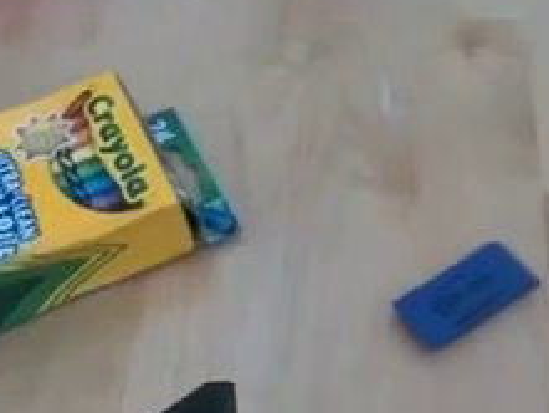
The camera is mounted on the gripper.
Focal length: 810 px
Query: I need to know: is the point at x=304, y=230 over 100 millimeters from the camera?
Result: Yes
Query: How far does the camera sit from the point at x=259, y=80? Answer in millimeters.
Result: 342
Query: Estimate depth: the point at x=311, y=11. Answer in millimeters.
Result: 368
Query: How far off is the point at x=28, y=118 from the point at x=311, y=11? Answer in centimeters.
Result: 13.7
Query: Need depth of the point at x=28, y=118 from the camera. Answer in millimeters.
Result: 298
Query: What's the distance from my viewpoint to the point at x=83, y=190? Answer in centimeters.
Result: 27.4
